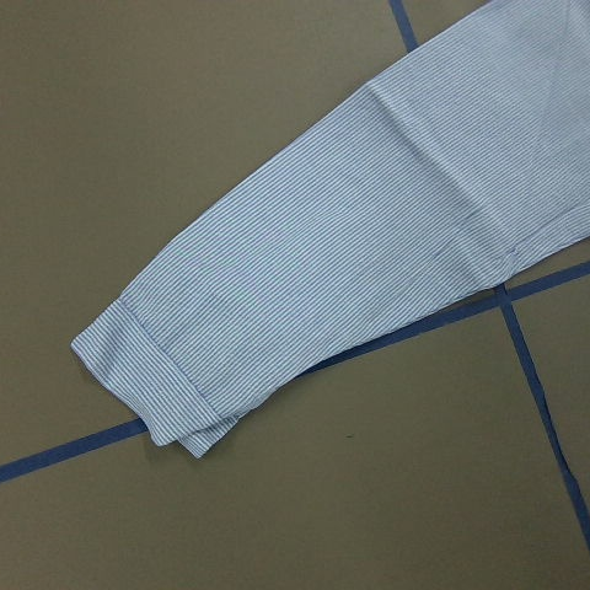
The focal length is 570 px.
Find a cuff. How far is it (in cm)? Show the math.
Location: (116, 349)
Edges: (93, 322), (190, 433)
Span in the image = √((190 − 93)² + (433 − 322)²) = 147 px
Physical span ≈ 9.8 cm
Depth = focal length × physical span ÷ span in the image = 570 × 9.8 ÷ 147 = 38.0 cm
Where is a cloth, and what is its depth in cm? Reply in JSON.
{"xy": [529, 129], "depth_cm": 45.3}
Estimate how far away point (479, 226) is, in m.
0.433
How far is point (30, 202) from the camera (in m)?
0.386
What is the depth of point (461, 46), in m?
0.453
